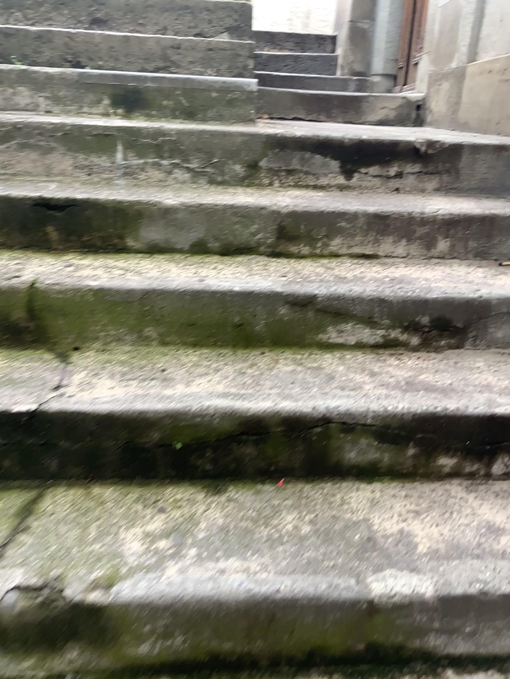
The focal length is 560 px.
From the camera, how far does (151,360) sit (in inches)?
50.7

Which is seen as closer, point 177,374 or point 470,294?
point 177,374

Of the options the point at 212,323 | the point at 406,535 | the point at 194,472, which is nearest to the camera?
the point at 406,535

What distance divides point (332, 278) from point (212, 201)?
1.32ft

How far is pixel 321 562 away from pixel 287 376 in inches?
16.4

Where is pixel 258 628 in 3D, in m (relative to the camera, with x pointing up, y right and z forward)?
(-0.49, 0.01, 0.93)

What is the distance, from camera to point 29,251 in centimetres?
151

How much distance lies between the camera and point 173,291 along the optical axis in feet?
4.42

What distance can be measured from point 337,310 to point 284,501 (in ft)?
1.67

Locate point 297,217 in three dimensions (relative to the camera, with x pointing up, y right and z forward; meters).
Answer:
(0.33, 0.12, 1.61)

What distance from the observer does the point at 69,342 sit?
52.6 inches

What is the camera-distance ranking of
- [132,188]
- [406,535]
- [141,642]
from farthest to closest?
[132,188], [406,535], [141,642]

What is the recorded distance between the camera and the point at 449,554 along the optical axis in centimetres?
100

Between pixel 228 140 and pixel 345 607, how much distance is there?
138cm

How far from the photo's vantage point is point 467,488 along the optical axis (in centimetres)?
118

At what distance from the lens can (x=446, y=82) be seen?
279 cm

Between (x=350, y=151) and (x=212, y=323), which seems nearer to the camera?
(x=212, y=323)

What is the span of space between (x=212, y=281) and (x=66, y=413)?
0.48 m

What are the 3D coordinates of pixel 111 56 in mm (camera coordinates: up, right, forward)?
(1068, -549, 2178)

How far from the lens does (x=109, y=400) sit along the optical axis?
112 cm

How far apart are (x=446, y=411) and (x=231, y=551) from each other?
522mm

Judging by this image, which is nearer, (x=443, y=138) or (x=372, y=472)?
(x=372, y=472)

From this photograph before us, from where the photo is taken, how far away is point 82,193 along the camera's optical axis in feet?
5.23
